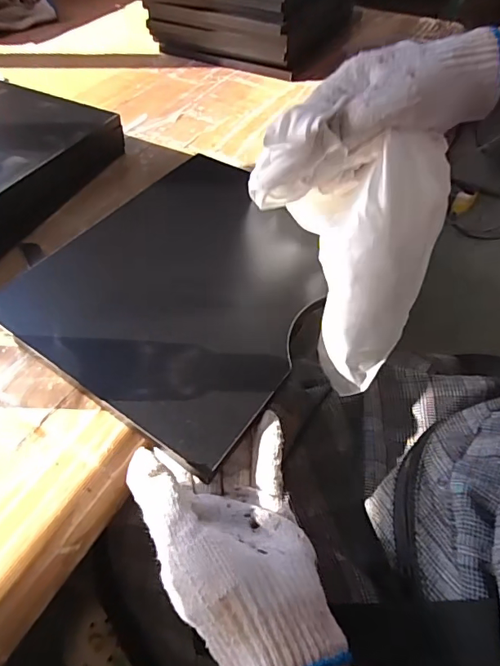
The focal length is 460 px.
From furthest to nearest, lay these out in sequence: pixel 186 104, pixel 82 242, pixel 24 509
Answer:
pixel 186 104 > pixel 82 242 > pixel 24 509

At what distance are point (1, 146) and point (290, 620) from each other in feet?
1.562

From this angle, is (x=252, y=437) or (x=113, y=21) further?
(x=113, y=21)

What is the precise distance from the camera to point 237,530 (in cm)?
26.3

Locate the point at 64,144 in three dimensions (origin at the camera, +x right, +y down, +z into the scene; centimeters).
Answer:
(-19.0, -19.3, 44.7)

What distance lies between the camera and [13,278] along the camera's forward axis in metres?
0.371

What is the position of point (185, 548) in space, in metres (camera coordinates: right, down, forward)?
(-0.033, 0.107, 0.226)

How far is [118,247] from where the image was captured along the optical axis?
15.70 inches

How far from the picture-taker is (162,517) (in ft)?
0.776

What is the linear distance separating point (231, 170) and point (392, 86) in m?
0.223

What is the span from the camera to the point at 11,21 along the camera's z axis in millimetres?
795

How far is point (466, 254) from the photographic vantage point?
5.554 ft

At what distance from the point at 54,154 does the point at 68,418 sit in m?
0.279

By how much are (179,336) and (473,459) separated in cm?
21.2

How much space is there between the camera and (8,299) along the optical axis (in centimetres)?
34.9

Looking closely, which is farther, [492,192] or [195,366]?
[492,192]

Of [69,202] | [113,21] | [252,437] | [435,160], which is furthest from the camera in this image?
[113,21]

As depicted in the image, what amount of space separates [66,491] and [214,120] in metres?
0.513

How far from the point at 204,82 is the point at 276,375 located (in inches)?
21.44

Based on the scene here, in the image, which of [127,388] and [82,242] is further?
[82,242]

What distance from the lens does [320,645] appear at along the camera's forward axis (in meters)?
0.220

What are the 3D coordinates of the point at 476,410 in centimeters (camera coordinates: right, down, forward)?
(16.3, 5.7, 36.0)

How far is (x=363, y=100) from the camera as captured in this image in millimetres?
319
